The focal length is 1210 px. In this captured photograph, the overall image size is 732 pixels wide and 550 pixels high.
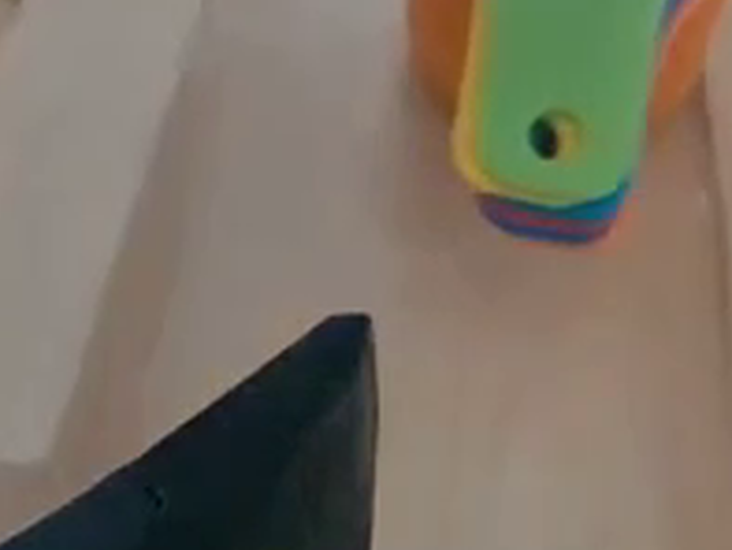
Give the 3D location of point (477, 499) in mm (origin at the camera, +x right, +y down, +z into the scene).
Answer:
(22, 43, 236)

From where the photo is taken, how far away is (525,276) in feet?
0.900

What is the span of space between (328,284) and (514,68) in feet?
0.220

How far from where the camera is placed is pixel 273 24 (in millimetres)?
327

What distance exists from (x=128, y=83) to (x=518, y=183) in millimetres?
125

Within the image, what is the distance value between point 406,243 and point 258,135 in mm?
49

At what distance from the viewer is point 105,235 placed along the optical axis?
0.273 metres

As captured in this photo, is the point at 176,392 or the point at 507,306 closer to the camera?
the point at 176,392

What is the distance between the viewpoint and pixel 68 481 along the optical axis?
0.233m

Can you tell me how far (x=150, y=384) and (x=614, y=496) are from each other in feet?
0.310

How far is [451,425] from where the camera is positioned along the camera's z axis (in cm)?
24.7

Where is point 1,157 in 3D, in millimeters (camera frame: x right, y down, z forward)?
(-83, -28, 286)

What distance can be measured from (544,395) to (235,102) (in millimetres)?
111

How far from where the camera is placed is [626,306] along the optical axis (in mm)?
271

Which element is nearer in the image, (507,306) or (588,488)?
(588,488)

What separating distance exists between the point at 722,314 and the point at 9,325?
154 millimetres

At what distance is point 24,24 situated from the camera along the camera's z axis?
31.8 cm

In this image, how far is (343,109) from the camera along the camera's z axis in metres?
0.307

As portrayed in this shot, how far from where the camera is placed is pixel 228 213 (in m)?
0.280

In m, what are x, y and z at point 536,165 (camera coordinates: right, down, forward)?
(0.032, -0.021, 0.224)
